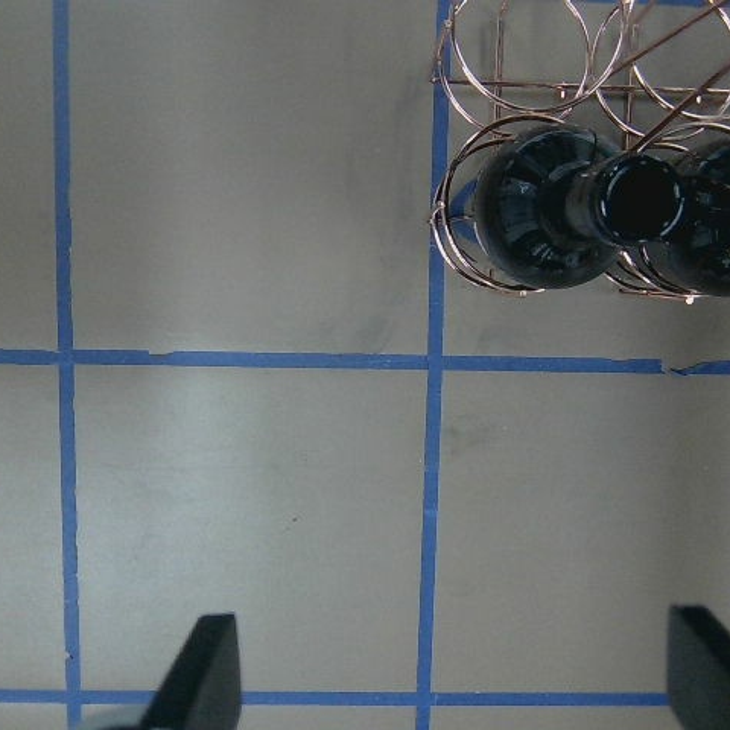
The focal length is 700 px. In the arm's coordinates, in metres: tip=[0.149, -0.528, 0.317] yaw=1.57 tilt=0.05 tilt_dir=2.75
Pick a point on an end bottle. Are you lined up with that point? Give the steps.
End bottle: at (552, 206)
Going straight down, the gripper lands at: (406, 429)
Gap right in the picture: about 0.052 m
Gap up in the picture: about 0.114 m
Picture right, in the arm's axes = (cos(yaw), sin(yaw)) = (cos(1.57), sin(1.57)) = (0.001, 1.000)
Picture up, in the arm's axes = (-sin(yaw), cos(yaw)) = (-1.000, 0.001)
Move = gap right * picture right + gap up * picture up = 0.052 * (0.001, 1.000) + 0.114 * (-1.000, 0.001) = (-0.114, 0.052) m
Goal = tip + move = (0.149, -0.528) + (-0.114, 0.052) = (0.035, -0.476) m
Length of the move = sqrt((-0.114)^2 + 0.052^2) = 0.125 m
Lined up (within 0.02 m)? 0.125 >= 0.02, so no
